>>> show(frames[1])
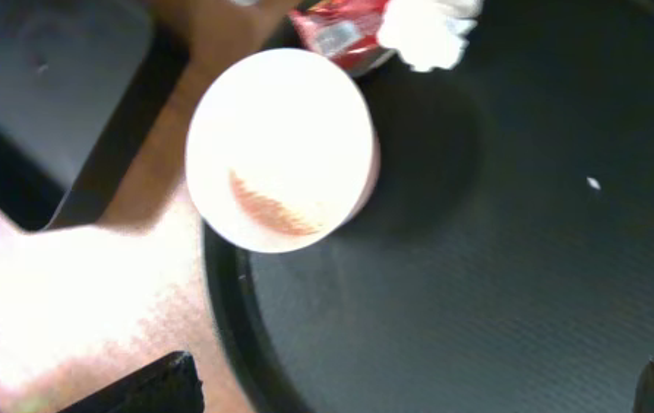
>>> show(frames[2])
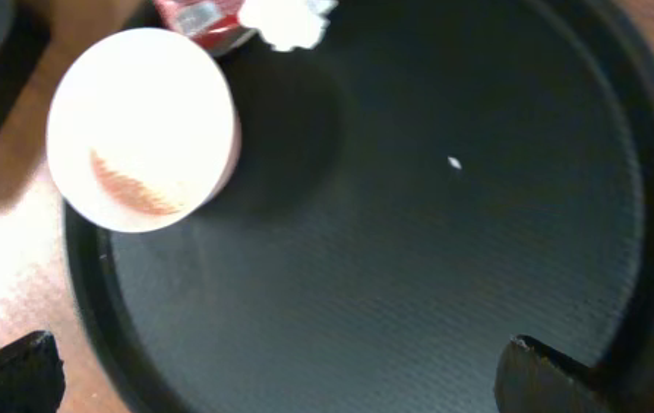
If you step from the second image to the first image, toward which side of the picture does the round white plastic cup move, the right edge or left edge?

Right edge.

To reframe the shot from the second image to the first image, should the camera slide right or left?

Left.

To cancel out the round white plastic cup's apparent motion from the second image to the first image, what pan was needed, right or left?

Right.

